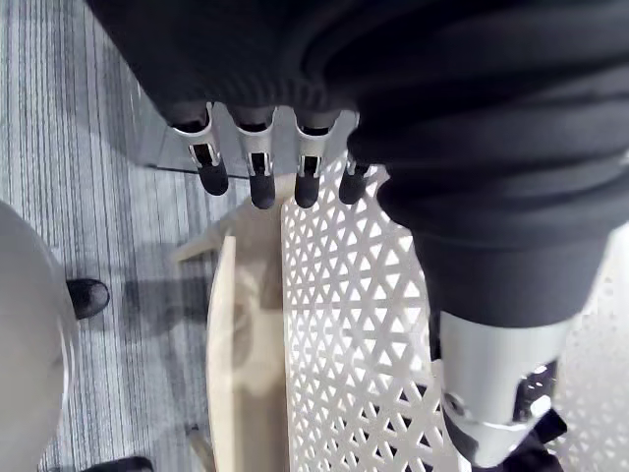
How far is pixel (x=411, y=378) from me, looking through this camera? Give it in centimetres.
approximately 13.9 centimetres
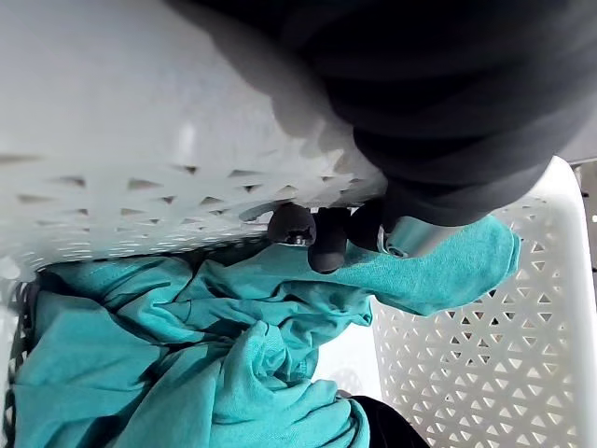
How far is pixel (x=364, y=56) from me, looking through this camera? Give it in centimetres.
approximately 4.2 centimetres
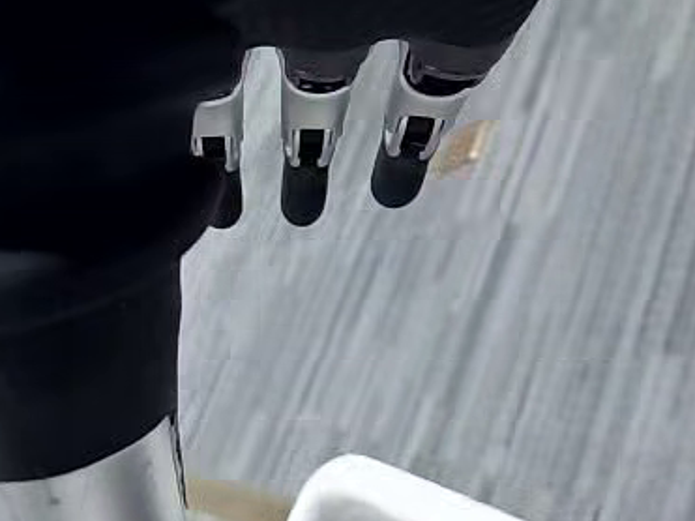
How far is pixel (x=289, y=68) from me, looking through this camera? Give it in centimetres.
approximately 14.6 centimetres
